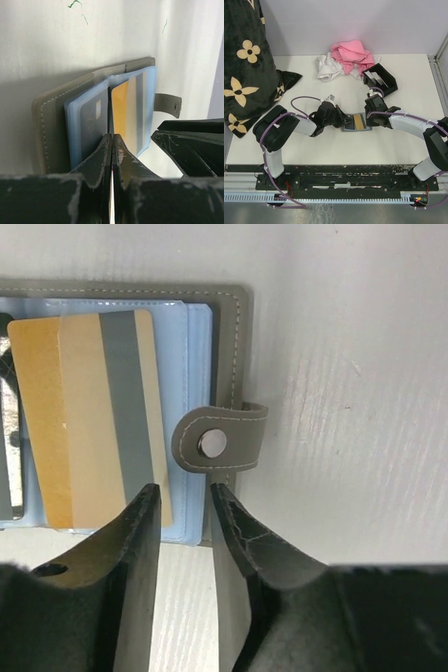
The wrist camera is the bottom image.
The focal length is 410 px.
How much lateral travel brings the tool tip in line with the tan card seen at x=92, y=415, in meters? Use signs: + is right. -0.035
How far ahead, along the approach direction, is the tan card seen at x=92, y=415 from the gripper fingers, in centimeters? 2.6
